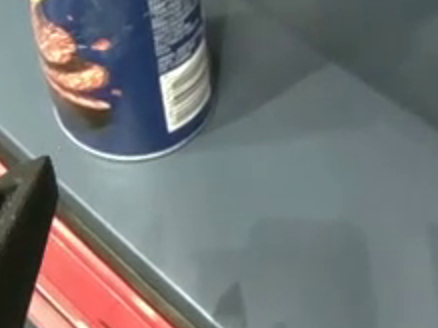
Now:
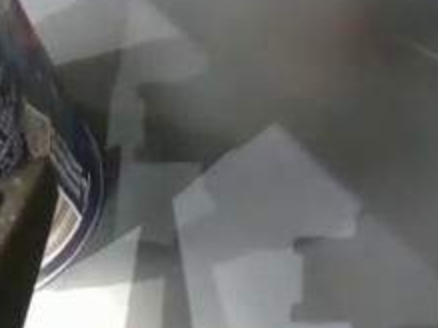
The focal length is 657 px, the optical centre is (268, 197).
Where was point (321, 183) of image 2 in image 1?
[267, 28]
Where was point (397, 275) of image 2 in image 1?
[320, 74]
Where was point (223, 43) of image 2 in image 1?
out of view
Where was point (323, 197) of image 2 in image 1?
[268, 35]
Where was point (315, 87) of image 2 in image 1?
out of view
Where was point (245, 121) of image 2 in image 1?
out of view
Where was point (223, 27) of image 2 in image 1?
out of view
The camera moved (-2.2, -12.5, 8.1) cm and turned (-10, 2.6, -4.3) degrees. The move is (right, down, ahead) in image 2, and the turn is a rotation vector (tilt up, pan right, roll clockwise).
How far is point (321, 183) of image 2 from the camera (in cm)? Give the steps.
In image 1: (267, 28)
Lens distortion: small
With the camera's turn undone = (267, 28) rotated by (10, -2.6, 4.3) degrees = (254, -102)
Disparity in y = -102 - 183 = -285 px
Pixels from centre = -102 - 197 = -299 px
Depth = (focal length · move down - pixels from centre · move ahead) / disparity = (657 · (-12.5) - (-299) · 8.1) / (-285) = (-8212.5 - (-2421.9)) / (-285) = -5790.6 / (-285) = 20.3 cm
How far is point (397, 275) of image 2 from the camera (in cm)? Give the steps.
In image 1: (320, 74)
Lens distortion: small
With the camera's turn undone = (320, 74) rotated by (10, -2.6, 4.3) degrees = (306, -46)
Disparity in y = -46 - 275 = -321 px
Pixels from centre = -46 - 197 = -243 px
Depth = (focal length · move down - pixels from centre · move ahead) / disparity = (657 · (-12.5) - (-243) · 8.1) / (-321) = (-8212.5 - (-1968.3)) / (-321) = -6244.2 / (-321) = 19.5 cm
